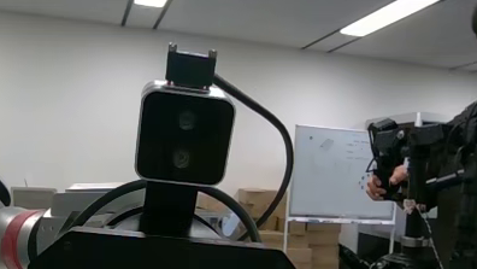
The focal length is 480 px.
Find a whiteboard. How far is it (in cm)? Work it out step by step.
Position in the image: (325, 173)
Edges: (340, 217), (346, 129)
Apparent size = √((346 − 340)² + (217 − 129)²) = 88 px
Physical size ≈ 93.8 cm
Distance = focal length × physical size / apparent size = 480 × 93.8 / 88 = 511.6 cm
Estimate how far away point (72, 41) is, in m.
5.372
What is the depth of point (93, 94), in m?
5.386
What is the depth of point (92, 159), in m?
5.315
